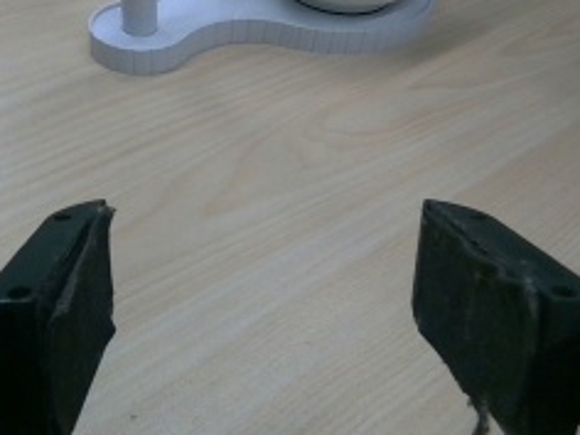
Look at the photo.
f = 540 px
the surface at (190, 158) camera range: 0.248m
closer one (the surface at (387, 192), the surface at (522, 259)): the surface at (522, 259)
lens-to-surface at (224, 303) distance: 0.200m
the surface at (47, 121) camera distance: 0.247m
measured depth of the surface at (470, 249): 0.088m
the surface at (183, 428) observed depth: 0.167m
